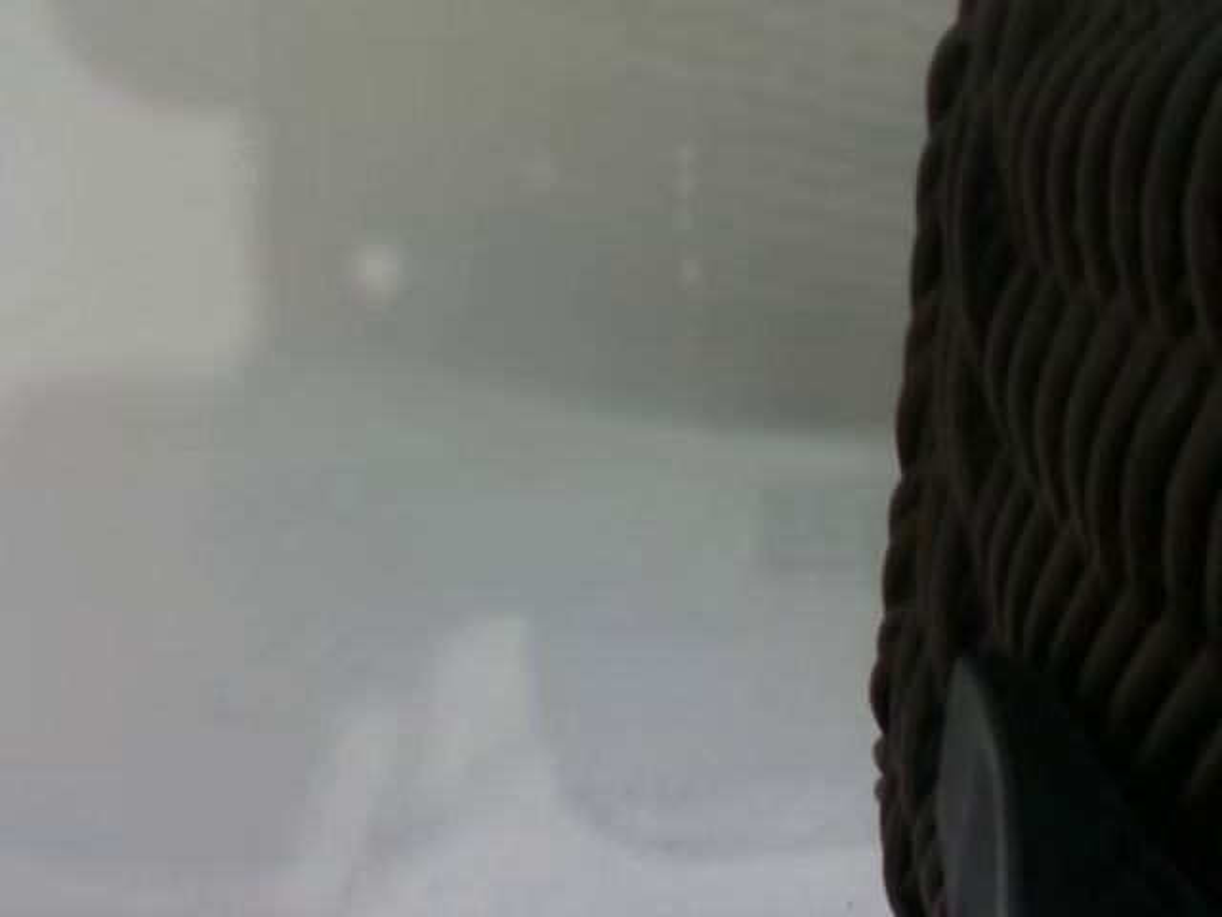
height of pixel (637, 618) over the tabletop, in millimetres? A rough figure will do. roughly 0 mm
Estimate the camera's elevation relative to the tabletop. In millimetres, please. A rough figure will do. roughly 232 mm
